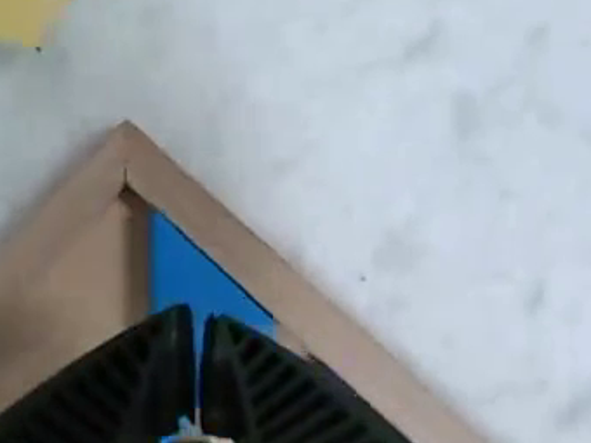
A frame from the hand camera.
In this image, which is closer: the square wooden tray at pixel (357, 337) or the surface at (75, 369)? The surface at (75, 369).
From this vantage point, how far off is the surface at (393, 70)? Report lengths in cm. ~17.1 cm.
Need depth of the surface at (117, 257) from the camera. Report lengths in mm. ~156 mm.
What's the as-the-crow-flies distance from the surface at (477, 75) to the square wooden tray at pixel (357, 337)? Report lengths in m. ~0.063 m.
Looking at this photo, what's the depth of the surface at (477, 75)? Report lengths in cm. ~17.3 cm.
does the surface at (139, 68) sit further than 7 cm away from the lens Yes.
